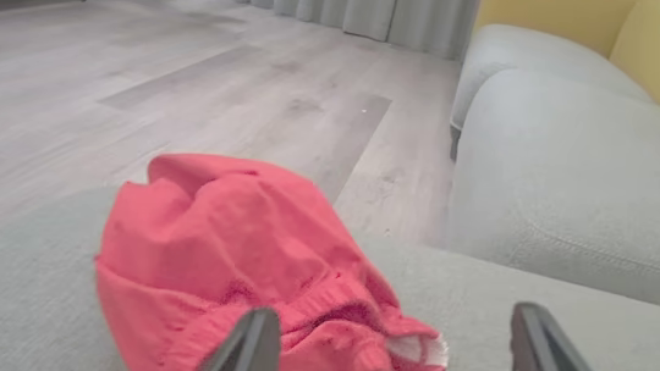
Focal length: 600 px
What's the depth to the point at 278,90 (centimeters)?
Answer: 223.7 cm
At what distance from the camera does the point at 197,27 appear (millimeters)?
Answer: 2979 mm
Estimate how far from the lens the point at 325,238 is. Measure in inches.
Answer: 11.3 in
